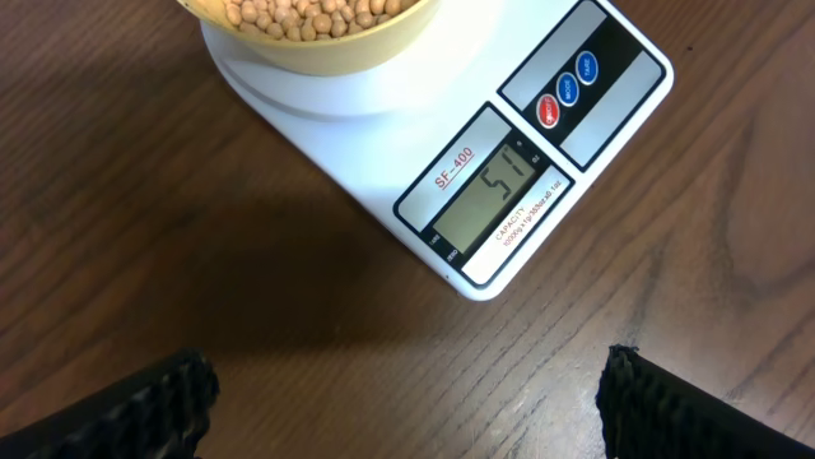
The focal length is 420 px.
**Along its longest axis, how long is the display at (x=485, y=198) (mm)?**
about 50 mm

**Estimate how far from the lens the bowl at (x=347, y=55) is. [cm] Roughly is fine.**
about 14 cm

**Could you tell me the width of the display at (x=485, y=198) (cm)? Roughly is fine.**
about 2 cm

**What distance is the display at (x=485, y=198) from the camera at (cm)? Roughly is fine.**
about 18 cm

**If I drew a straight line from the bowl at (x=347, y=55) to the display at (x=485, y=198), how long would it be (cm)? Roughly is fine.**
about 8 cm

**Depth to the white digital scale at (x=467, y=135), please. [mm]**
about 183 mm

